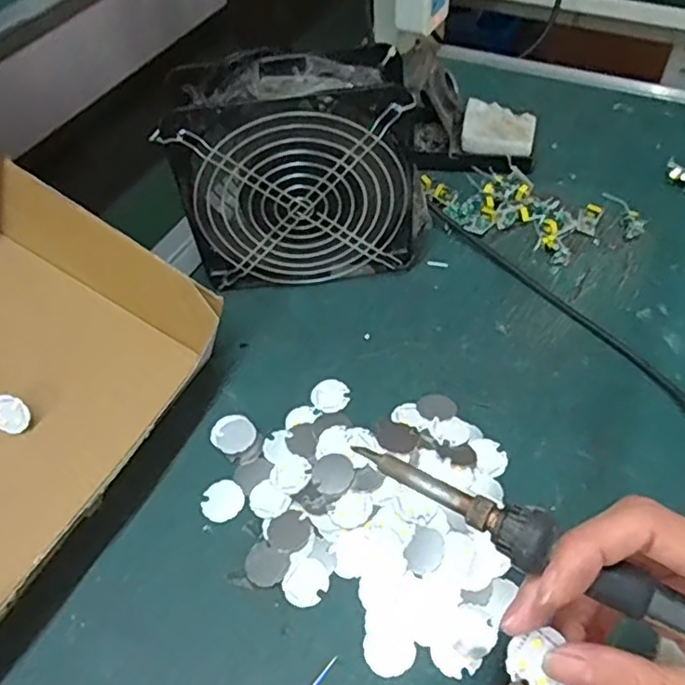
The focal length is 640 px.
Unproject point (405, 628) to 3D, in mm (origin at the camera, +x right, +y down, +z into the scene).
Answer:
(32, 145, 324)

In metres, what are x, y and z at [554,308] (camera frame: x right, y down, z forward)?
(0.147, -0.024, 0.444)

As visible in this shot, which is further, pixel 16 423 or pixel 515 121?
pixel 515 121

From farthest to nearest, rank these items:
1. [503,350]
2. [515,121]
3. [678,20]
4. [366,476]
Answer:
[678,20] > [515,121] > [503,350] > [366,476]

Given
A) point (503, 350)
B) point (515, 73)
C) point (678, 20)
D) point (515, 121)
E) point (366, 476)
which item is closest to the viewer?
point (366, 476)

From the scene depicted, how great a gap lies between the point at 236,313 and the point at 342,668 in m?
0.244

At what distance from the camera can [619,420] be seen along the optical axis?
0.389m

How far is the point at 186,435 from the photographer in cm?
40.1

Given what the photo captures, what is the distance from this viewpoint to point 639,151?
21.46 inches

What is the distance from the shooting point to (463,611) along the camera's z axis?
0.325m

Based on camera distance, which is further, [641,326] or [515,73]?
[515,73]

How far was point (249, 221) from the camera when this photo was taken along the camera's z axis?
43.0cm

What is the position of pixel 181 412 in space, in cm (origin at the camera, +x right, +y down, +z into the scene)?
(-10.2, 4.5, 40.6)

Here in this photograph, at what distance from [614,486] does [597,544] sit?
163mm

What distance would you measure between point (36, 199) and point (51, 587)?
244mm

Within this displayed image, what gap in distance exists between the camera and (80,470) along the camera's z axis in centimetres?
39.2

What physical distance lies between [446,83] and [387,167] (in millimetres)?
161

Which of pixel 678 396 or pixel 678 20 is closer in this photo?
pixel 678 396

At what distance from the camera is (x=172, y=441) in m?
0.396

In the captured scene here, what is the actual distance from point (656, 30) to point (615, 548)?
2.324 feet

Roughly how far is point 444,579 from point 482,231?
0.265 metres

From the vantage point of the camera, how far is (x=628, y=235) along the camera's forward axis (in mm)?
480

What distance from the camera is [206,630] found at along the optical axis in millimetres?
334
